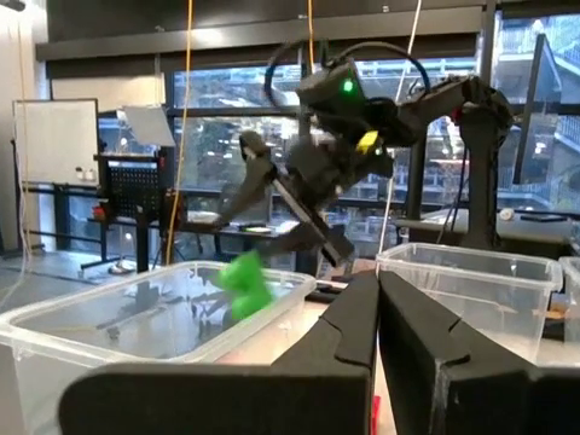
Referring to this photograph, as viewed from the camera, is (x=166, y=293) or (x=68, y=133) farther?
(x=68, y=133)

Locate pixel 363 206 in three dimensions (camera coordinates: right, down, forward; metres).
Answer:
(0.636, -0.098, 3.334)

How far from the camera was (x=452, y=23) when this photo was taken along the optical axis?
2.79 m

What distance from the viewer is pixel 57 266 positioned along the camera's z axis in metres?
4.15

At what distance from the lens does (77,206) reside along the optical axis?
162.37 inches

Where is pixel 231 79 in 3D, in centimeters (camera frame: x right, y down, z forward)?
(-52.3, -126.3, 365.7)

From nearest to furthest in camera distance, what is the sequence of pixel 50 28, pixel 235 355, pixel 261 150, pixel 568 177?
pixel 235 355, pixel 261 150, pixel 568 177, pixel 50 28

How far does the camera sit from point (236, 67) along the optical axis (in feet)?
11.88

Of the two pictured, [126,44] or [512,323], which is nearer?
[512,323]

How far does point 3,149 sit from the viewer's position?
4.16 meters

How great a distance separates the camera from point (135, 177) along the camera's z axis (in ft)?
8.12

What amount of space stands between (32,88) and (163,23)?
1.69 m

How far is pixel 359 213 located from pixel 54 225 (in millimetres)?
3126

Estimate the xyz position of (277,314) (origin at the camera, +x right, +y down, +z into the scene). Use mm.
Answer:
(-11, 92, 372)

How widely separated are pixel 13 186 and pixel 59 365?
4.75 meters

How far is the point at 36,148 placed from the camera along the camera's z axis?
381.8 cm

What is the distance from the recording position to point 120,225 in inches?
104.99

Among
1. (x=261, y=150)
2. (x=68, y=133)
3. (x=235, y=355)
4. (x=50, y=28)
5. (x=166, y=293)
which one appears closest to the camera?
(x=235, y=355)

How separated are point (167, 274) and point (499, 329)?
433mm

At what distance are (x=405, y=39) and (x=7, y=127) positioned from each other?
3.92 m

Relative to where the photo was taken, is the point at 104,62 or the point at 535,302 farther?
the point at 104,62

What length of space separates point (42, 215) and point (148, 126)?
5.215 feet

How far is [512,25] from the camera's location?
9.107ft
